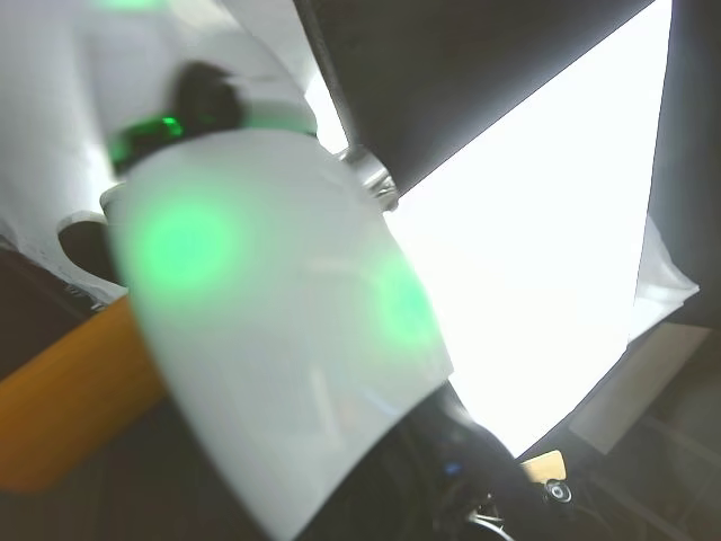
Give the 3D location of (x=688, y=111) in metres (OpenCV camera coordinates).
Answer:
(0.370, -0.227, 0.426)

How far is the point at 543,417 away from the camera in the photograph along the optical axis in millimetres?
654

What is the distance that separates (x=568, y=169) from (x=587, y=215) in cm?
8.8

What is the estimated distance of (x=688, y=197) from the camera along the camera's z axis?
0.516 metres

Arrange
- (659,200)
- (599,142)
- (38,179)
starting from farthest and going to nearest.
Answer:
(659,200) → (599,142) → (38,179)

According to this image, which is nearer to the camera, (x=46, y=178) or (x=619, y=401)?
(x=46, y=178)

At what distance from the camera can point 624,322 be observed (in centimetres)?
64.9

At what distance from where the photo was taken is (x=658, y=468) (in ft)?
6.146

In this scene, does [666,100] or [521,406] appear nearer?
[666,100]

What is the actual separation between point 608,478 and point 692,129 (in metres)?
2.045

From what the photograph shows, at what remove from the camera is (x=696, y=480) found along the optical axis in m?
1.793

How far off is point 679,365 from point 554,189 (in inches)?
87.07

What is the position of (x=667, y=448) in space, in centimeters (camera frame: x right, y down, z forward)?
(153.2, 75.6, 189.4)

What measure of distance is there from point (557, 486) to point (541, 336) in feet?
0.824

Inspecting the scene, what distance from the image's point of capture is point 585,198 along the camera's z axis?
426 mm

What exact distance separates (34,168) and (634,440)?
2.492 metres

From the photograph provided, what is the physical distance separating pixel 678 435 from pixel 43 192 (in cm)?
257.6

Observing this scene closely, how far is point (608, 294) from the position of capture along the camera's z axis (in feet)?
1.870

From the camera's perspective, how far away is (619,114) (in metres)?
0.383

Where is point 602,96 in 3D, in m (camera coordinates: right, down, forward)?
(0.224, -0.205, 0.357)

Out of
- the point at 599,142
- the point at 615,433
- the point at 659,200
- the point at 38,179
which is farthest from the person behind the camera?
the point at 615,433

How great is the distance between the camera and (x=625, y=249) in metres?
0.532

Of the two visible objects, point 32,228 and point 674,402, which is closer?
point 32,228
